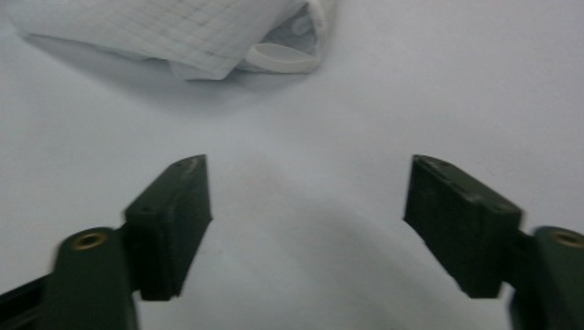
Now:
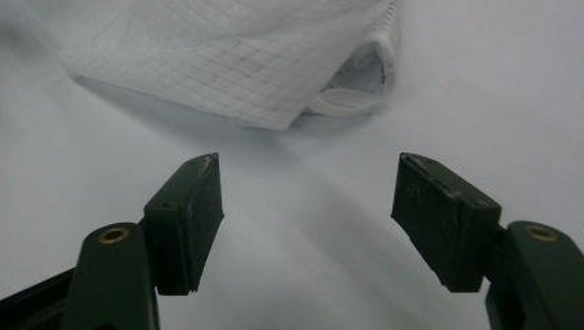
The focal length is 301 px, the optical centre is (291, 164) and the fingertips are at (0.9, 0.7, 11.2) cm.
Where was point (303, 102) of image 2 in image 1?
[239, 50]
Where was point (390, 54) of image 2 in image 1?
[318, 13]
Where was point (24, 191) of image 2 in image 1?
out of view
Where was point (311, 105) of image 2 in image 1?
[248, 57]
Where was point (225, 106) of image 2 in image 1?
[165, 49]
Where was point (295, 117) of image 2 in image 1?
[232, 66]
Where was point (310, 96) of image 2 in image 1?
[245, 45]
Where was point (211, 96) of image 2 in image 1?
[152, 39]
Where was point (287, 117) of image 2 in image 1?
[224, 63]
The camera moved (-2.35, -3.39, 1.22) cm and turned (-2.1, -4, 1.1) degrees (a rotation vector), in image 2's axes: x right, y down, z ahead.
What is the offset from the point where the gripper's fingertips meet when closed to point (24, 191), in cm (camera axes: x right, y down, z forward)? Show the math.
Same point in image 1: out of view, so can't triangulate
Depth by eye ~ 17.1 cm
Right of the camera ~ -15.4 cm
Down from the camera ~ 1.6 cm
Offset = (right, down, depth) - fingertips = (-15.4, 1.6, 17.1) - (0.9, 0.7, 11.2) = (-16.3, 0.9, 5.9) cm
Between the fingers? no
